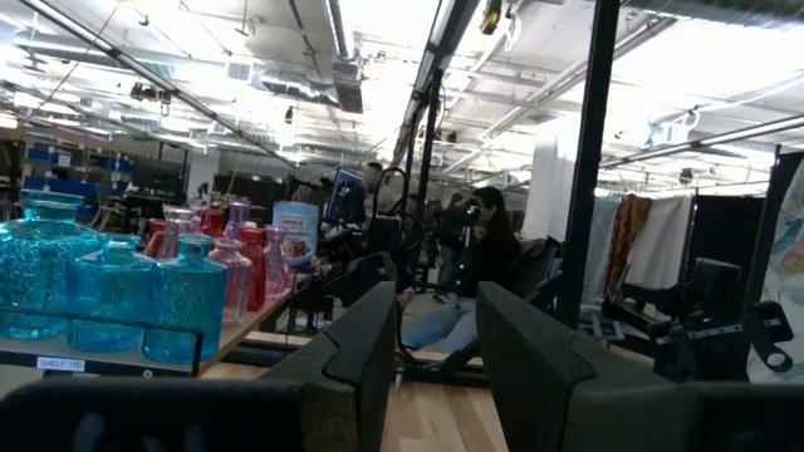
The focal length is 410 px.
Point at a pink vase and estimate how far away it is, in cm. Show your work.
Pixel: (278, 269)
Edge pixels: (276, 227), (278, 296)
Size in the image = √((278 - 276)² + (296 - 227)²) = 69 px
Real size ≈ 11.1 cm
Distance = focal length · real size / size in the image = 410 · 11.1 / 69 = 66.0 cm
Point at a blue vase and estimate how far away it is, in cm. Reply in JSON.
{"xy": [191, 278], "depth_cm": 34.6}
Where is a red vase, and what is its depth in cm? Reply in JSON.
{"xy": [253, 236], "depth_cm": 56.5}
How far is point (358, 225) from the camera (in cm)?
68.2
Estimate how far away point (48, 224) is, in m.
0.36
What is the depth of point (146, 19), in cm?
342.9
